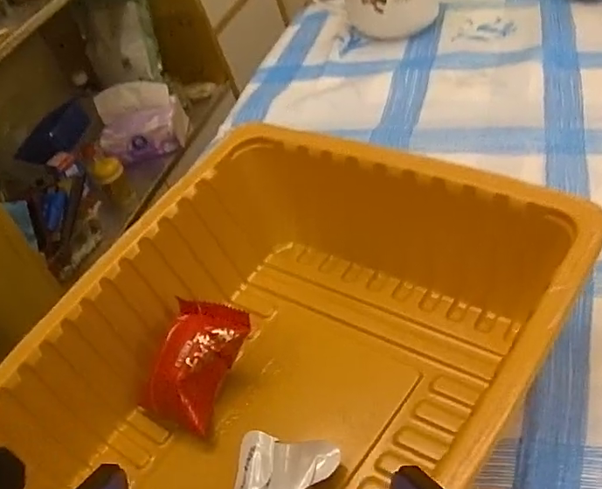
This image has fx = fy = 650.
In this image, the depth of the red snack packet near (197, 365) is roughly 29.8cm.
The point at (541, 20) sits 50.4cm from the camera.
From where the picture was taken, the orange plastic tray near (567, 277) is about 23.6cm away.
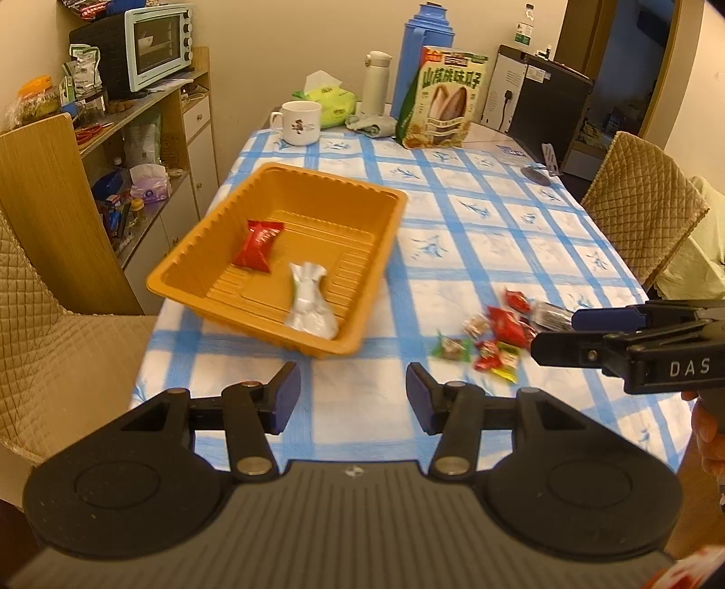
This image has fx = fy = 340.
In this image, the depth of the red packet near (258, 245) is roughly 38.5cm.
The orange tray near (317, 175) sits 44.9cm from the camera.
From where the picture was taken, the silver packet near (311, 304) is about 33.6cm away.
